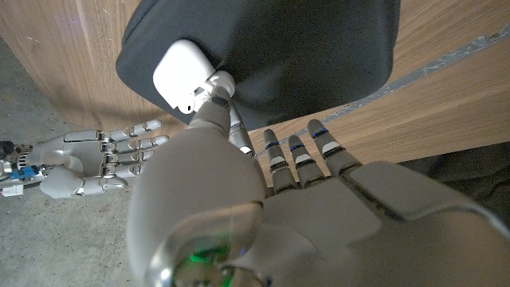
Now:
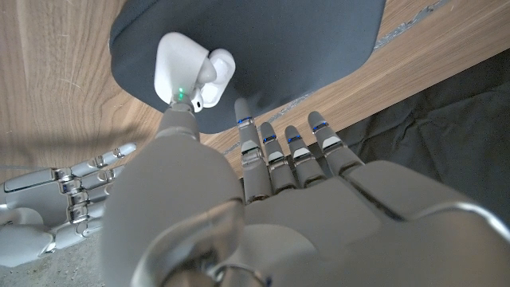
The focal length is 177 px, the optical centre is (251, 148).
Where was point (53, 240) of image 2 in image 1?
[83, 185]
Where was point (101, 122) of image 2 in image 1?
[143, 102]
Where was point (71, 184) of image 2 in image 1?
[108, 146]
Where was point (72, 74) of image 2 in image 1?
hidden
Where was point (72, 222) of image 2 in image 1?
[102, 176]
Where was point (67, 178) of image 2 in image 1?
[107, 140]
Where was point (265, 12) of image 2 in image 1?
[228, 20]
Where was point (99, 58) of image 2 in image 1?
hidden
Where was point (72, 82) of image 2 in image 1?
hidden
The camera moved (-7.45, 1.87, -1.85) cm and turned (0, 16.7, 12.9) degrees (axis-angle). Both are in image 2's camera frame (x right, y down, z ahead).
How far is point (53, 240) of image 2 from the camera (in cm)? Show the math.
In image 1: (83, 185)
Lens distortion: small, but non-square pixels can throw off triangulation
Depth ~ 21.1 cm
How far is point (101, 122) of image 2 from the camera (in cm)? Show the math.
In image 1: (143, 102)
Lens distortion: small
With the camera's turn undone = (143, 102) rotated by (0, -16.7, -12.9) degrees = (43, 128)
Shift in x = 43 - 101 = -58 px
Pixels from centre = 43 - 251 = -208 px
Depth = (focal length * move right - pixels from centre * move ahead) / shift = (177 * (-7.45) - (-208) * (-1.85)) / (-58) = (-1318.65 - 384.8) / (-58) = -1703.45 / (-58) = 29.4 cm
